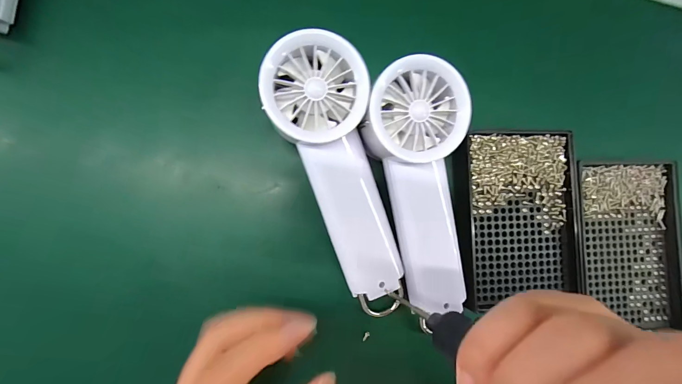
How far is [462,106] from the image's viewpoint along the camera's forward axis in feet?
0.643

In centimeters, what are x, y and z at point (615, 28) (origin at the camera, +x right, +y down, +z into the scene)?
(33.5, -20.0, 38.4)

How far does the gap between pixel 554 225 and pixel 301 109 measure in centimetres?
21.9

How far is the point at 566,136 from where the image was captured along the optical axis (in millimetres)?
250

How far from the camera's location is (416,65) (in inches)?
7.47

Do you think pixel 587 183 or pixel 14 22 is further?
pixel 587 183

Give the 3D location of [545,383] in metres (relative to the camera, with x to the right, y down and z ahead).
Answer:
(0.061, 0.057, 0.094)

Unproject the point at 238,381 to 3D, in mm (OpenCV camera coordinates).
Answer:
(-46, 85, 141)

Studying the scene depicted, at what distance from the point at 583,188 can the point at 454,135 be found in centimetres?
13.6

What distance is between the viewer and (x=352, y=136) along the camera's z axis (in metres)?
0.207

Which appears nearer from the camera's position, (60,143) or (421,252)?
(421,252)

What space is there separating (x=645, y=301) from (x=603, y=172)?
4.47 inches

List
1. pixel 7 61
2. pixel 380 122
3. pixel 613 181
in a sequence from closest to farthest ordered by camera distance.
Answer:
1. pixel 380 122
2. pixel 7 61
3. pixel 613 181

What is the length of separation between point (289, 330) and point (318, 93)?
13.0 cm

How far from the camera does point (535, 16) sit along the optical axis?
457 mm

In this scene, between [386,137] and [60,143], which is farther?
[60,143]

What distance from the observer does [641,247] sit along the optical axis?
262mm

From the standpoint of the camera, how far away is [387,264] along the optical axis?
0.714ft

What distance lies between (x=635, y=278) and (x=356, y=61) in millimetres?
288

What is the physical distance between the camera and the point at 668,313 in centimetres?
26.0

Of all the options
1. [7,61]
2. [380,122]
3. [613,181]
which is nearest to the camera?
[380,122]

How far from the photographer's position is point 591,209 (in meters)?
0.254

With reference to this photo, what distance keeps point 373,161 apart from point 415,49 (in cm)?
44.4
